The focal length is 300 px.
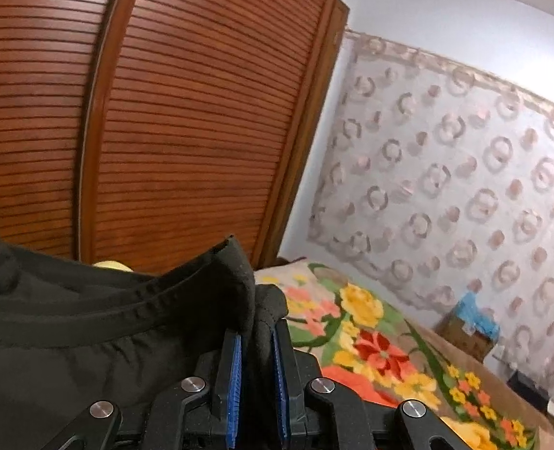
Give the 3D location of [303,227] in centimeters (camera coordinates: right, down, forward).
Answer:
(20.0, 1.9, 225.0)

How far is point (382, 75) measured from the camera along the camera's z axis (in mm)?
1716

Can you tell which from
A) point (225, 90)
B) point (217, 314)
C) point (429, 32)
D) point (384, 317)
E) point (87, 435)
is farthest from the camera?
point (429, 32)

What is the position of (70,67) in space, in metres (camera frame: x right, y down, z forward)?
(-0.438, -0.361, 0.469)

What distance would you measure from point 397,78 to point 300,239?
1.38m

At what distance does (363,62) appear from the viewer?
1786 mm

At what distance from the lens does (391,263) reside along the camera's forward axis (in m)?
1.83

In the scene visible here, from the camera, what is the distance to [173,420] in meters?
0.06

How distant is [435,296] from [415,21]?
1.82m

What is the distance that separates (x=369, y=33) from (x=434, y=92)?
0.65 metres

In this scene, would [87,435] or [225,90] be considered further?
[225,90]

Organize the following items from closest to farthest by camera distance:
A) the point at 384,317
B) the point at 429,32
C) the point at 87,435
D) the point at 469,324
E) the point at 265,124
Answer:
the point at 87,435 < the point at 265,124 < the point at 384,317 < the point at 469,324 < the point at 429,32

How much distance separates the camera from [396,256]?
70.95 inches

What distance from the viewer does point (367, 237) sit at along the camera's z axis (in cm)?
191.9

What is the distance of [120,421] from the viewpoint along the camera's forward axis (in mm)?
56

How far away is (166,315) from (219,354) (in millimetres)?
56

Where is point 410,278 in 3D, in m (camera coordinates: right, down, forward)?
(0.855, 0.326, 1.747)

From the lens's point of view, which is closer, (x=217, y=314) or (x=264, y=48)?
(x=217, y=314)

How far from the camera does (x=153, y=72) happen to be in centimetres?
59.7

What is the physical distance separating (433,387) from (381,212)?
4.058 feet

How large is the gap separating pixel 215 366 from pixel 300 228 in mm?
2190

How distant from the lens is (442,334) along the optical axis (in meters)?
1.45

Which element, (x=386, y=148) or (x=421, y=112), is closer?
(x=421, y=112)
